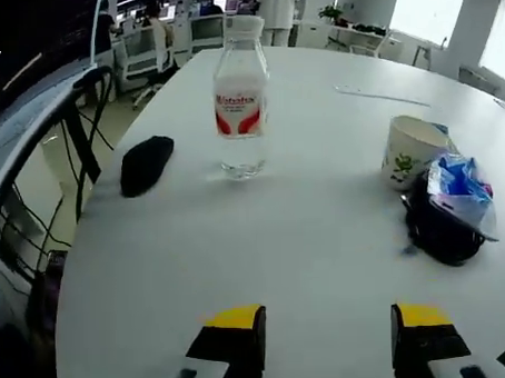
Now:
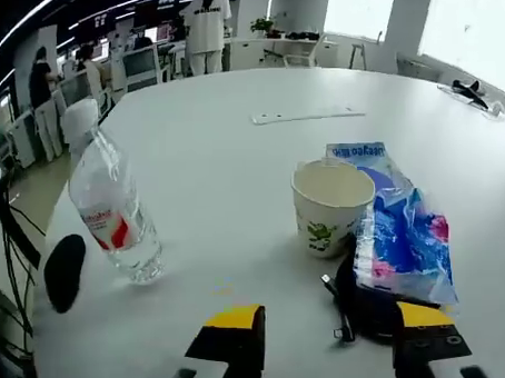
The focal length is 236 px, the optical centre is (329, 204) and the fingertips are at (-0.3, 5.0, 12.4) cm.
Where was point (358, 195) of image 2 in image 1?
[435, 140]
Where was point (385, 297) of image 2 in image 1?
[447, 217]
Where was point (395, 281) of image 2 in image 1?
[456, 204]
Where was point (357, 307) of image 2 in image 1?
[425, 223]
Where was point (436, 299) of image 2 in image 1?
[483, 228]
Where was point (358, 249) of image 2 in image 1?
[430, 183]
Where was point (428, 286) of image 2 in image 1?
[480, 213]
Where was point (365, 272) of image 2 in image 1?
[435, 196]
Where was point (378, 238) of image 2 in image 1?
[443, 181]
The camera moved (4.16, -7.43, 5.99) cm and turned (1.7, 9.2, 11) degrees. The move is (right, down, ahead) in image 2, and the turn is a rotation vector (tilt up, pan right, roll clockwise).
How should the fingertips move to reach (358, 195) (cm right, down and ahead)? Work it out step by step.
In image 1: (435, 140)
Lens distortion: too large to triangulate
Depth ≈ 21.4 cm
Right of the camera = (x - centre x) × depth / focal length = (358 - 329) × 21.4 / 236 = 2.6 cm
Down from the camera = (y - centre y) × depth / focal length = (195 - 204) × 21.4 / 236 = -0.8 cm
From the fingertips = (right, down, depth) - fingertips = (2.6, -0.8, 21.4) - (-0.3, 5.0, 12.4) = (2.9, -5.8, 9.0) cm
Between the fingers? no
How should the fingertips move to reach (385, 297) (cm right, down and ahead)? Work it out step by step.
In image 1: (447, 217)
Lens distortion: too large to triangulate
Depth ≈ 17.8 cm
Right of the camera ≈ 4.6 cm
Down from the camera ≈ 7.6 cm
From the fingertips = (right, down, depth) - fingertips = (4.6, 7.6, 17.8) - (-0.3, 5.0, 12.4) = (4.9, 2.6, 5.4) cm
Between the fingers? no
